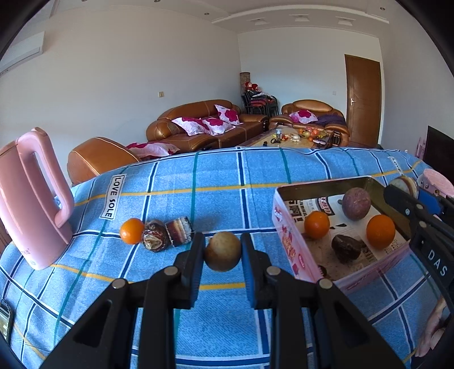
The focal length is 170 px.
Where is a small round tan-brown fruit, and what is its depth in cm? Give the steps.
Position in the image: (223, 251)
Opposite edges: (223, 231), (223, 272)
Size in the image = 272 - 231 = 41 px
Real size ≈ 2.7 cm
Depth = focal length * real size / size in the image = 170 * 2.7 / 41 = 11.2 cm
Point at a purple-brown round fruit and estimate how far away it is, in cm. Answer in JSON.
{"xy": [356, 203], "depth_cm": 18.7}
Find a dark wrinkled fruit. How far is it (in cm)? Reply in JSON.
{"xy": [155, 236], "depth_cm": 19.8}
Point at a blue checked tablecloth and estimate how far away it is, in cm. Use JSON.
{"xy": [199, 176], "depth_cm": 29.1}
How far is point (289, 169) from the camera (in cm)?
28.5
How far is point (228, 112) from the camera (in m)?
2.869
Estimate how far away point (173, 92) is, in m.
2.413
